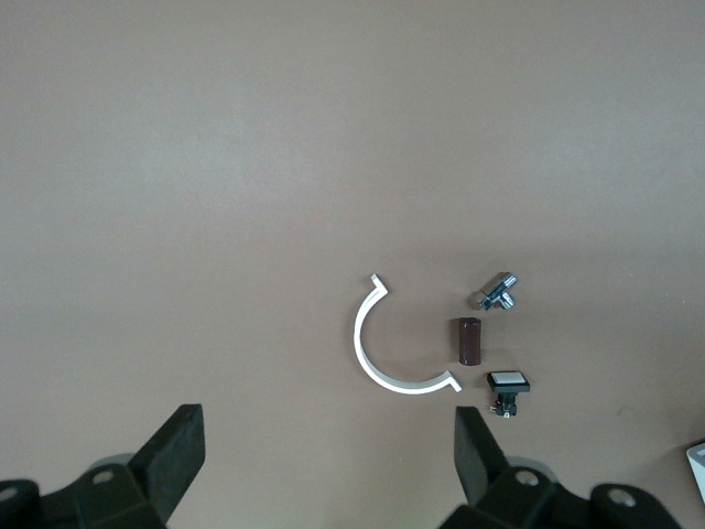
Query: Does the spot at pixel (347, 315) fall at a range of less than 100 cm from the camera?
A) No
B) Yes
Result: B)
